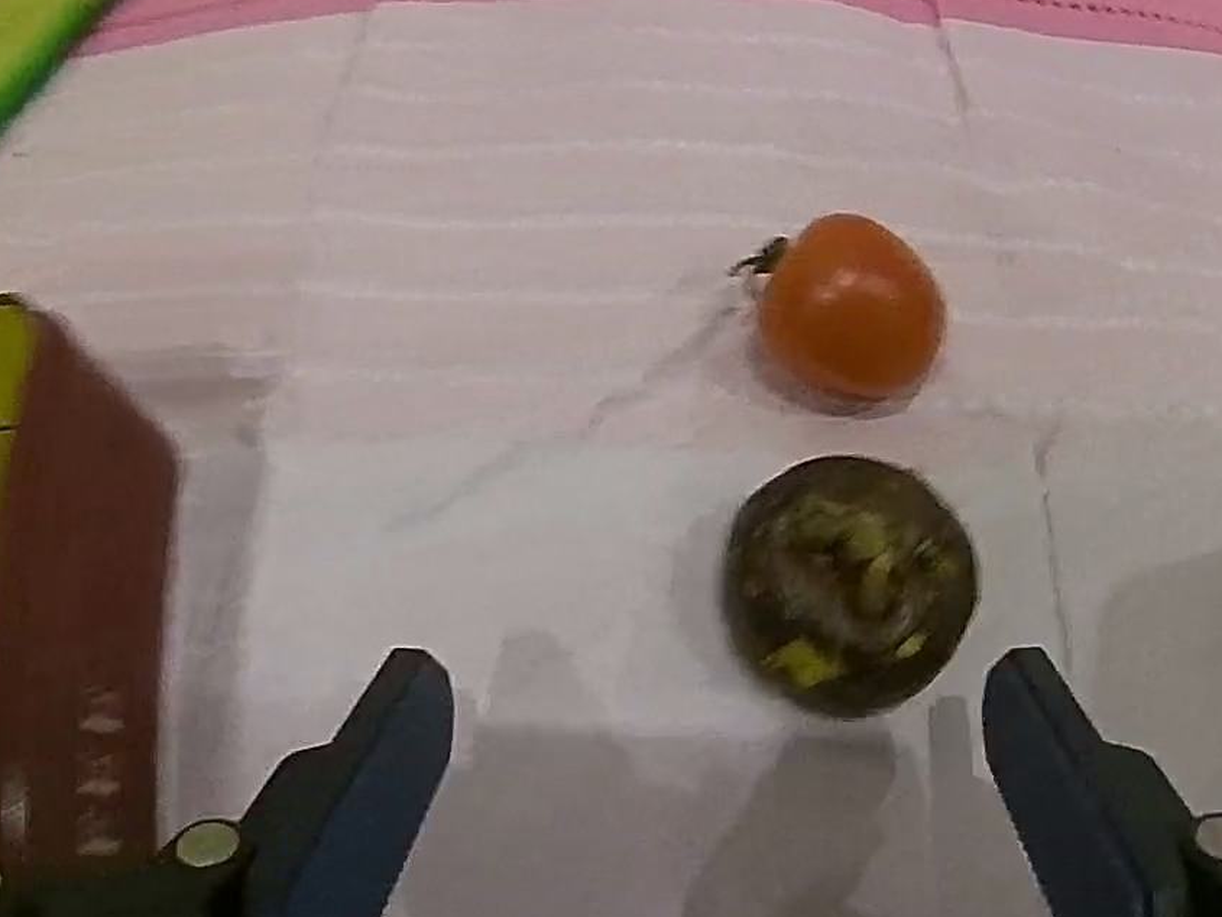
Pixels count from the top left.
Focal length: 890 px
Q: From where this photo was taken, how far away is the dark fruit at (852, 585)? (Unit: centimeters)
A: 13.1 cm.
Q: will need to grip the dark fruit at (852, 585), how wide is it
(Unit: centimeters)
A: 4.1 cm.
